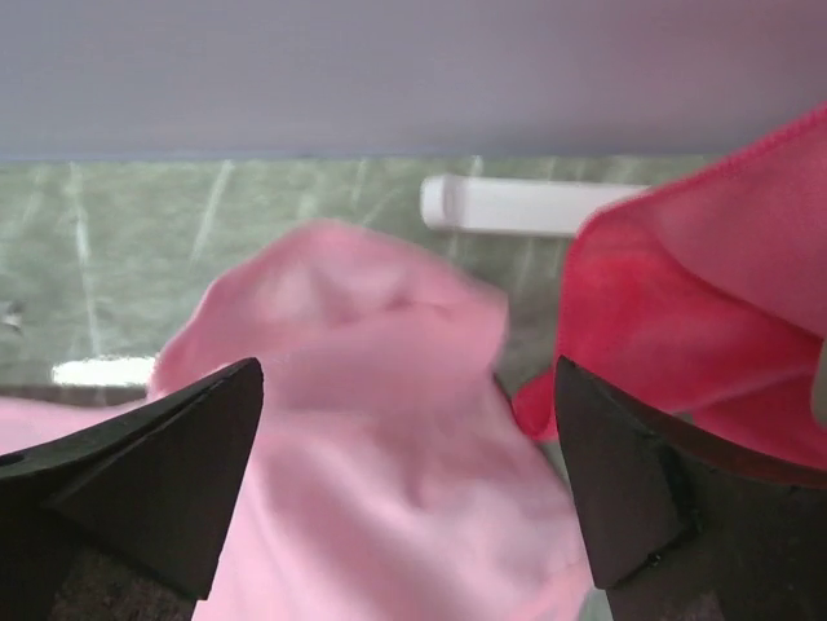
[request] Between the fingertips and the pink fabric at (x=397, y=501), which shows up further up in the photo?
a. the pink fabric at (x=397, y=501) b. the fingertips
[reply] b
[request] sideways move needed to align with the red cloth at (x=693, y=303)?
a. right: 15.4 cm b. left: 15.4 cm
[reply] a
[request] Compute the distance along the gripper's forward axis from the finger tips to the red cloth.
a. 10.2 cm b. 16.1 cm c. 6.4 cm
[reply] a
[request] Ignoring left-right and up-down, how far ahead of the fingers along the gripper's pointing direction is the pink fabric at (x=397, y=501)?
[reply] 1.6 cm
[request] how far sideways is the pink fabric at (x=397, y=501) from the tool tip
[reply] left: 1.0 cm
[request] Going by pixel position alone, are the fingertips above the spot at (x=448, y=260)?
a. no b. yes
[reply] a
